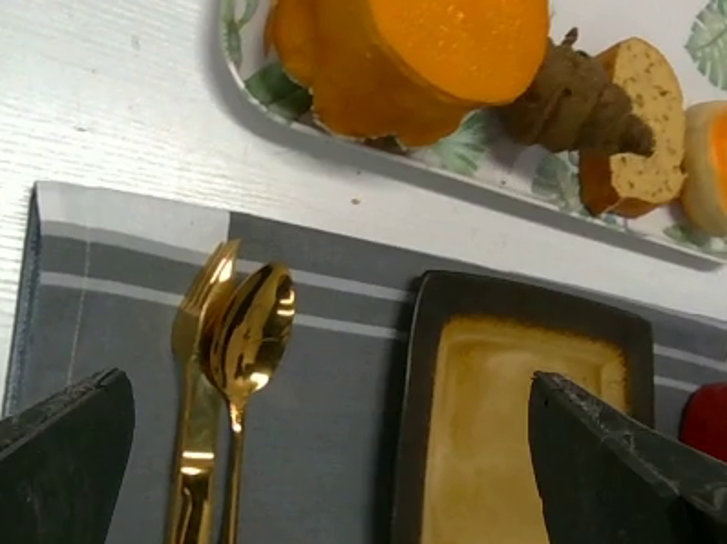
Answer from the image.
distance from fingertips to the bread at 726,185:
0.449 m
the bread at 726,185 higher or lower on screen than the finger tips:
higher
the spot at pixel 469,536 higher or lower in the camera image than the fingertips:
lower
